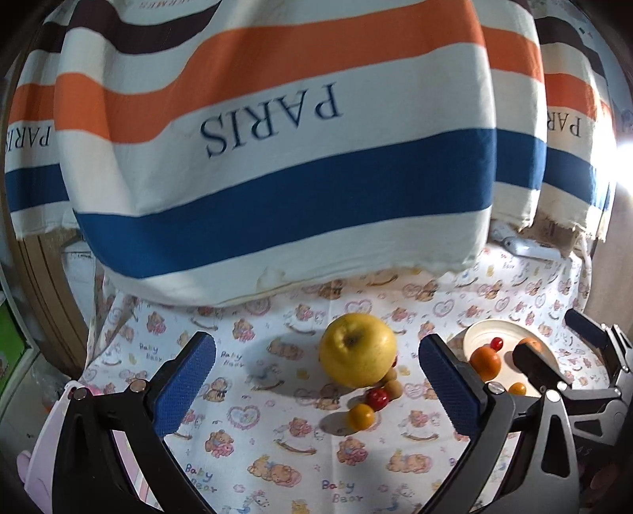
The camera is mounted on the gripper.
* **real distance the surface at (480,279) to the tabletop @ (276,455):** 34 centimeters
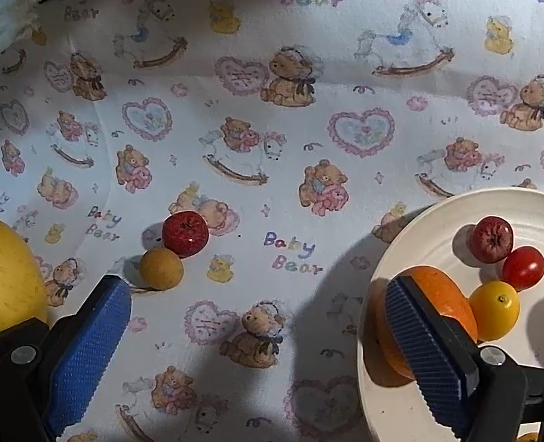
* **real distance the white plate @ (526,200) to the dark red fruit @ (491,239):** 4 centimeters
